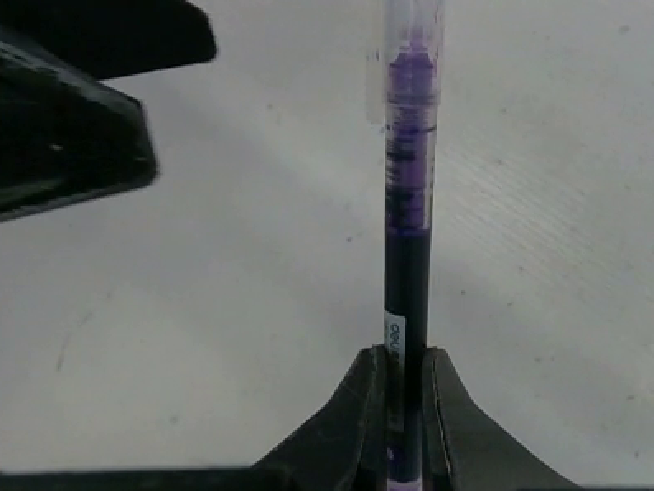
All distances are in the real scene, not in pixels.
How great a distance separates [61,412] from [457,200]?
0.277 m

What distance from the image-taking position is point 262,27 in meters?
0.412

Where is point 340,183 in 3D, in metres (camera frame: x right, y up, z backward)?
(0.008, 0.034, -0.363)

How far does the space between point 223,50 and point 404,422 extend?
336mm

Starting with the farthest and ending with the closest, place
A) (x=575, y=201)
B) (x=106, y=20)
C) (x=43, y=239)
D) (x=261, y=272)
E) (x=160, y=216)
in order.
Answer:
(x=43, y=239) → (x=160, y=216) → (x=261, y=272) → (x=575, y=201) → (x=106, y=20)

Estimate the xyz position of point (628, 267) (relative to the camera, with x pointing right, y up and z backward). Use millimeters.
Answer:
(139, -10, -285)

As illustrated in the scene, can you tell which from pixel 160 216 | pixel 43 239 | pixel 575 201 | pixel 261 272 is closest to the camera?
pixel 575 201

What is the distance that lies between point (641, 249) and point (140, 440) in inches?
11.56

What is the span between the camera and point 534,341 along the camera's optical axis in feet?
0.976

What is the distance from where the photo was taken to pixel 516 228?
313 millimetres

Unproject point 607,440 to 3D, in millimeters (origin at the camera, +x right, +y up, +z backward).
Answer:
(125, -87, -274)

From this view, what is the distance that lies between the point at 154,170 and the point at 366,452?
5.2 centimetres

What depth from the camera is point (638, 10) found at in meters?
0.308

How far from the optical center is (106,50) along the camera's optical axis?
0.567 ft

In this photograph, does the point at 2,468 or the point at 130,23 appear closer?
the point at 130,23

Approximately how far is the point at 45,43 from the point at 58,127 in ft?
0.292

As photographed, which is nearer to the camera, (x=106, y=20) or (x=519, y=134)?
(x=106, y=20)

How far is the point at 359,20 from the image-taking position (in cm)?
38.1

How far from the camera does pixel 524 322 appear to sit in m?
0.302

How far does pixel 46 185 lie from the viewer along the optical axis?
9.8 centimetres

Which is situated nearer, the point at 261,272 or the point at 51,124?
the point at 51,124

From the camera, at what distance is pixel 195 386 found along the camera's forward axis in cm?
37.8

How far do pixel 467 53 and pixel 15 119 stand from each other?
11.45 inches
